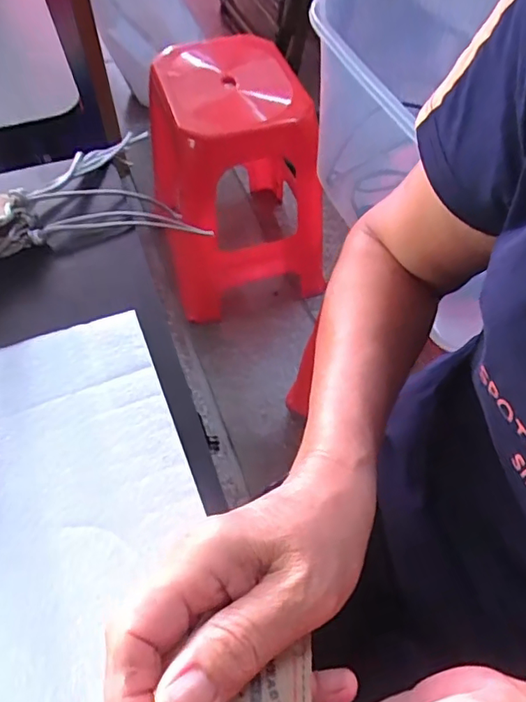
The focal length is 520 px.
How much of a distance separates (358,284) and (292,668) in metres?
0.234

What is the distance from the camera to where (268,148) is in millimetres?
986

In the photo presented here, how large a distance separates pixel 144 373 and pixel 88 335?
47 millimetres

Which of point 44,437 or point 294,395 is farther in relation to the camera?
point 294,395

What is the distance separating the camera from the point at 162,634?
184 millimetres

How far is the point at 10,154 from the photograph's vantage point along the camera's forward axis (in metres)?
0.519

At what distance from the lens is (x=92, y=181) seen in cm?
45.0

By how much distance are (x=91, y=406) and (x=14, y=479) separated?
0.189ft

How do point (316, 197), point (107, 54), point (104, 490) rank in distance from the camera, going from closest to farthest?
point (104, 490), point (316, 197), point (107, 54)

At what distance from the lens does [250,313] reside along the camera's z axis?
1.305 m

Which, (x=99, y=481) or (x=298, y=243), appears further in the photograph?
(x=298, y=243)

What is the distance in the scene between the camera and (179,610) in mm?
188

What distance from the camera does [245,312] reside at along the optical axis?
1.305 metres

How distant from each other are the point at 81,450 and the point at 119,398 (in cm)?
3.8

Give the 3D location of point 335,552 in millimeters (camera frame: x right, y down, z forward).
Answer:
(29, 81, 210)

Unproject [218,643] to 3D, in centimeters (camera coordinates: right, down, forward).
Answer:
(-1.5, 10.1, 18.1)

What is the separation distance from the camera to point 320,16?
2.119 ft

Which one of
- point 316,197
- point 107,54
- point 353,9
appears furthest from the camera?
point 107,54

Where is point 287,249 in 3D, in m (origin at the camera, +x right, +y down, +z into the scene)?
(0.056, -0.230, 1.185)

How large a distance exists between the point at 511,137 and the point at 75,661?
1.061 feet

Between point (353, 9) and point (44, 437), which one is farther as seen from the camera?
point (353, 9)

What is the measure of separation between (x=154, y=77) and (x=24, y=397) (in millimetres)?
969

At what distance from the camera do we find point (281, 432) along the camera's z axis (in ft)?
3.715
